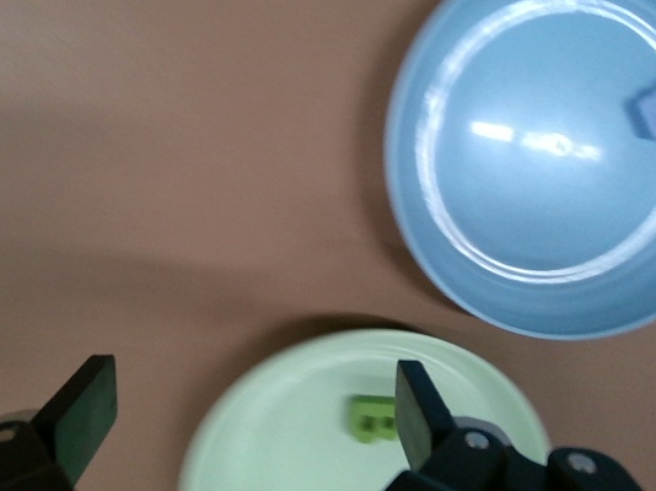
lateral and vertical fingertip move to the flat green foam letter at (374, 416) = Right by 5.7 centimeters, down by 6.1 centimeters
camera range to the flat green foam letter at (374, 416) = 25.4 centimeters
